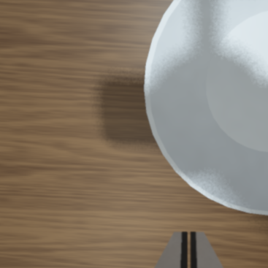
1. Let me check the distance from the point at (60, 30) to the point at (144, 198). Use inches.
5.0 inches.
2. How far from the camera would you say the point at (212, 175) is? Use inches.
8.5 inches.
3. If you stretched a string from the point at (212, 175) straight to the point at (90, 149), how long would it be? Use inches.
3.4 inches.
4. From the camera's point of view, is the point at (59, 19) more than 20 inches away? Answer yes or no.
No.
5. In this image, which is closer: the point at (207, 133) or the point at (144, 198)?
The point at (207, 133).
